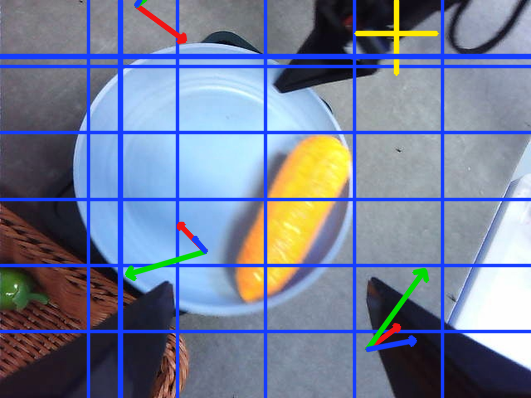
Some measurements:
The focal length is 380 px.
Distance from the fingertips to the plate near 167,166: 22 cm.
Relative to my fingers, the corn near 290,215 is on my right.
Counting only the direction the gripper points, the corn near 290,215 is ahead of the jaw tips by 15 cm.
